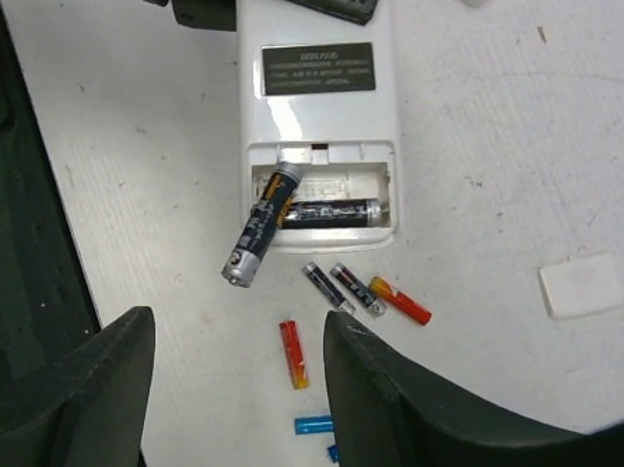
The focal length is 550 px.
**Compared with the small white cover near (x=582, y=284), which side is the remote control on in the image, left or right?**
left

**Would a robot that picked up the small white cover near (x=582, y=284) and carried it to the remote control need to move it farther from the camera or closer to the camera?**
closer

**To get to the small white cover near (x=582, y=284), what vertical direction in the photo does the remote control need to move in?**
down

